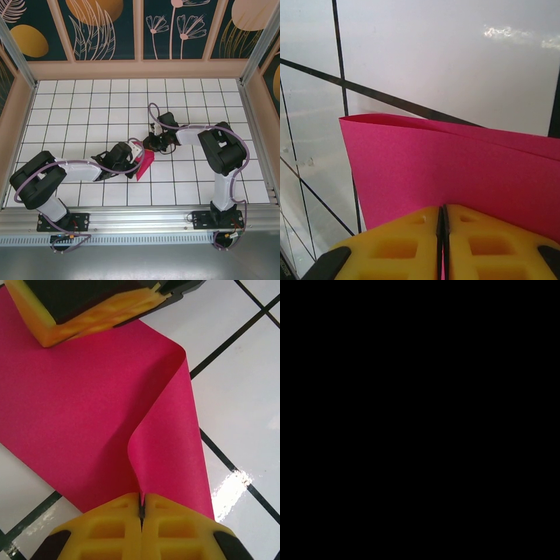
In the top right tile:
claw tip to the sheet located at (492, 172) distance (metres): 0.03
